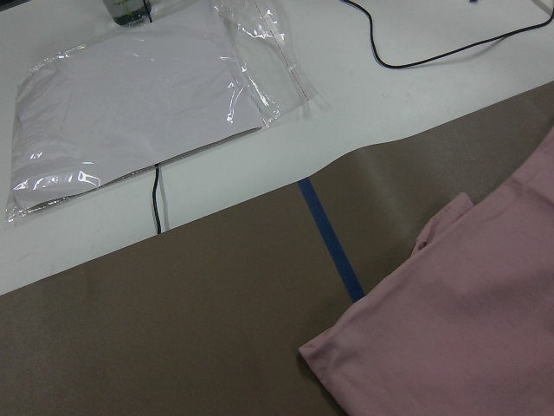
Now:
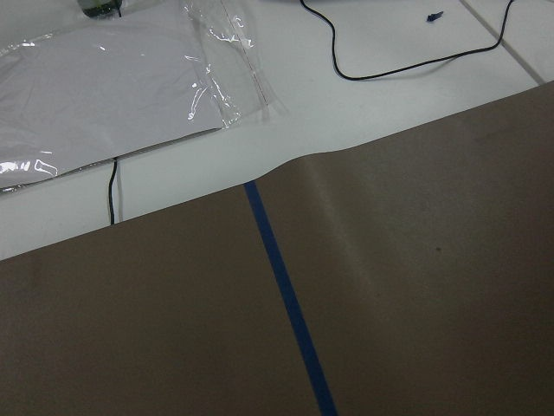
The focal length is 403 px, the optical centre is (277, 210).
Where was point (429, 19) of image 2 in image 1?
[472, 0]
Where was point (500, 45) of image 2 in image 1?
[553, 21]
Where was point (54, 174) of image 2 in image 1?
[98, 184]
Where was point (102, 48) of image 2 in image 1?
[135, 55]
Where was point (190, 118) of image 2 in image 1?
[228, 119]
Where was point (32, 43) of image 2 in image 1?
[66, 55]
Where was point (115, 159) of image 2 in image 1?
[157, 166]
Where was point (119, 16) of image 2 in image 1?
[150, 21]
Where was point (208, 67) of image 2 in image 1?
[243, 66]
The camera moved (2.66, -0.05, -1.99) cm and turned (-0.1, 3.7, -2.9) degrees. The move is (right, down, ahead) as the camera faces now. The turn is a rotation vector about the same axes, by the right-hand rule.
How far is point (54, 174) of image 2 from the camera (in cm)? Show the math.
Match in image 1: (98, 184)
Lens distortion: small
With the camera's turn undone = (98, 184) rotated by (0.1, -3.7, 2.9) degrees = (67, 172)
Disparity in x = 67 - 54 = 13 px
Pixels from centre = 67 - 277 = -210 px
Depth = (focal length * move right - pixels from centre * move ahead) / disparity = (403 * 2.66 - (-210) * (-1.99)) / 13 = (1071.98 - 417.9) / 13 = 654.08 / 13 = 50.3 cm
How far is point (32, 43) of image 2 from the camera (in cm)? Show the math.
Match in image 1: (66, 55)
Lens distortion: small
With the camera's turn undone = (66, 55) rotated by (0.1, -3.7, 2.9) degrees = (40, 37)
Disparity in x = 40 - 32 = 8 px, too small to triangulate
Depth by eye ≈ 64.3 cm
